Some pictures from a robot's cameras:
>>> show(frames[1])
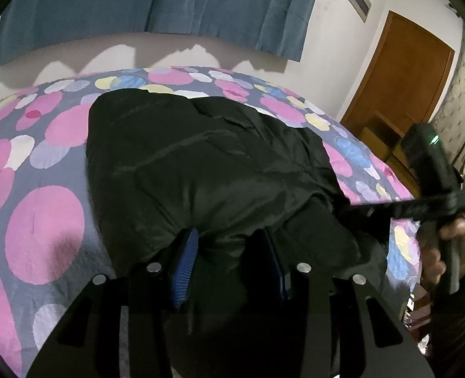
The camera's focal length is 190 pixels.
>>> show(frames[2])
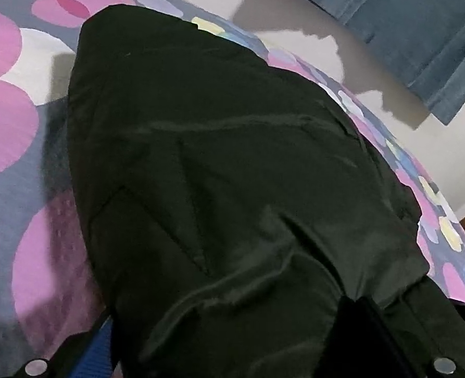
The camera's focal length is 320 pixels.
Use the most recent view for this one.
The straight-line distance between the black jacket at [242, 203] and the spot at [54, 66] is 22.2 centimeters.
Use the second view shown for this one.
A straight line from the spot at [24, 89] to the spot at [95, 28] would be 6.9 centimeters long.
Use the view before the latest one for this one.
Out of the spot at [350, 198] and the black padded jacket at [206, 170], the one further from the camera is the spot at [350, 198].
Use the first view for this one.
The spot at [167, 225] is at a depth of 11.4 centimeters.
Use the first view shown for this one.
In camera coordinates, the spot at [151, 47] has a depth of 55.3 centimeters.
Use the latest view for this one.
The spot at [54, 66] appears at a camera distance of 23.3 centimeters.
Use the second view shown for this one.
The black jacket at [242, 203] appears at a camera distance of 12.1 centimeters.
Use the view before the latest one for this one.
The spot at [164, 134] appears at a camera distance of 15.9 centimeters.
